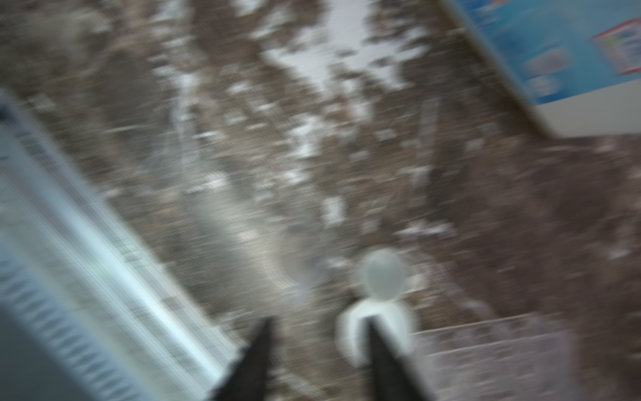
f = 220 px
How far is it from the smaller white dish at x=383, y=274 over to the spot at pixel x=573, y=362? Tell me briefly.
~24.6 centimeters

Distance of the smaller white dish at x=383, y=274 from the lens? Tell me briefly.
It's roughly 19.3 centimeters from the lens.

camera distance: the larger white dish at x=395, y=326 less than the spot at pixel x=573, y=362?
yep

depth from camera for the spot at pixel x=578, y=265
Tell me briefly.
Roughly 22.8 centimeters from the viewpoint.

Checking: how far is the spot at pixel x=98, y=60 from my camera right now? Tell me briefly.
Roughly 19.2 centimeters from the viewpoint.

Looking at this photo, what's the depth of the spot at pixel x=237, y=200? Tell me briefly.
Close to 20.8 centimeters.

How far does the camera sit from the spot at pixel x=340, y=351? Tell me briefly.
22.8 centimeters.

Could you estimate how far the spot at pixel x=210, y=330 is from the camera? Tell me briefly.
Its depth is about 22.0 centimeters.

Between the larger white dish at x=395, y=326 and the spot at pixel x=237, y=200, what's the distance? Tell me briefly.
Close to 18.2 centimeters.

